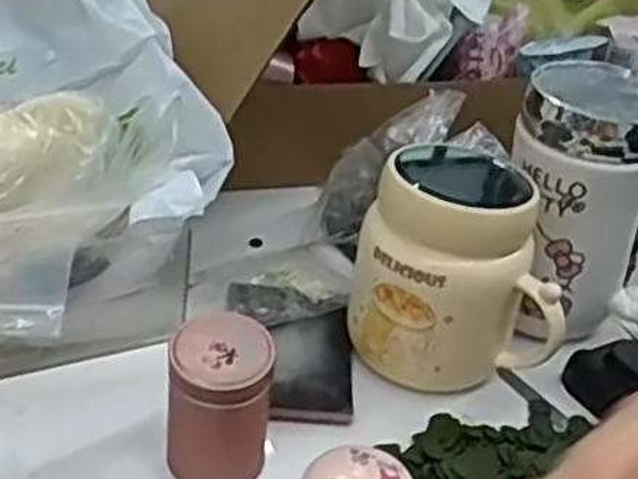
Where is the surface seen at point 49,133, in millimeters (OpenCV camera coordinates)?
(-120, -47, 414)

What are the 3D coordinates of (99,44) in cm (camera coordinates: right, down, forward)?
(-11.6, -10.3, 49.1)

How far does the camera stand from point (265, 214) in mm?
625

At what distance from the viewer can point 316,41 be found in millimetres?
621

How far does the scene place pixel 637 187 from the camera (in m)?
0.476

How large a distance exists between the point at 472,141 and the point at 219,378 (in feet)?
0.867

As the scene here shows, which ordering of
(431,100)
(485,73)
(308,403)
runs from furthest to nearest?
(485,73) > (431,100) > (308,403)

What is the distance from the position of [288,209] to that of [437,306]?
20.9 cm

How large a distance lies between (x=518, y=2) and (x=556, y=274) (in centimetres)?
23.8

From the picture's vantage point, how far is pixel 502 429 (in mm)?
460

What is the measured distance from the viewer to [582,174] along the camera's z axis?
465mm

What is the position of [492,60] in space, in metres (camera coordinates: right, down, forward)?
(0.118, -0.122, 0.639)

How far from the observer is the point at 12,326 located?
38.0 centimetres

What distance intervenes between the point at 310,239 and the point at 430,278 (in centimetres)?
15.7

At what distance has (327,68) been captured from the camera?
2.014 feet

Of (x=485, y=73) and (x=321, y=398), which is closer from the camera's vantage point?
(x=321, y=398)

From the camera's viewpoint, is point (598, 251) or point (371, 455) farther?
point (598, 251)

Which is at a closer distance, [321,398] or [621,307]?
[321,398]

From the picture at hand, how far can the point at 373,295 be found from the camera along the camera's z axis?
1.507 feet

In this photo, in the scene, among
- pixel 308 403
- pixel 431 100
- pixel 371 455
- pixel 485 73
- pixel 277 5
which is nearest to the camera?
pixel 371 455

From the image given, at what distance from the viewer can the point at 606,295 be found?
51.1cm

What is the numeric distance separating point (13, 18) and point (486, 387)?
0.316 meters

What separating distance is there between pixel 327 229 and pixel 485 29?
0.588 ft
